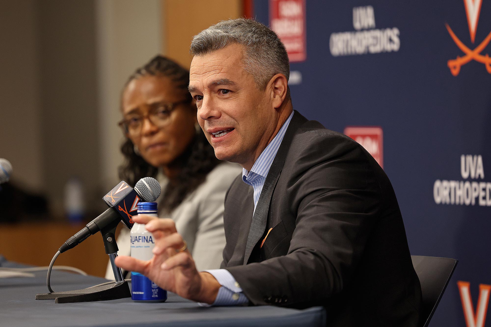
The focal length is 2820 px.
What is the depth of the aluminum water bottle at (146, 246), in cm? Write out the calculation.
Edge pixels: (146, 202), (149, 301)
True size across the view ≈ 17.8 cm
Size in the image = √((149 - 146)² + (301 - 202)²) = 99 px
Distance = focal length × true size / size in the image = 2820 × 17.8 / 99 = 507.0 cm
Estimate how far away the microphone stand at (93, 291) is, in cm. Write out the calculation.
Edge pixels: (35, 295), (130, 294)
True size across the view ≈ 17.3 cm
Size in the image = √((130 - 35)² + (295 - 294)²) = 95 px
Distance = focal length × true size / size in the image = 2820 × 17.3 / 95 = 513.5 cm
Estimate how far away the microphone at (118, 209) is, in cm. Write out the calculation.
Edge pixels: (58, 250), (158, 181)
True size across the view ≈ 22.0 cm
Size in the image = √((158 - 58)² + (250 - 181)²) = 121 px
Distance = focal length × true size / size in the image = 2820 × 22.0 / 121 = 512.7 cm
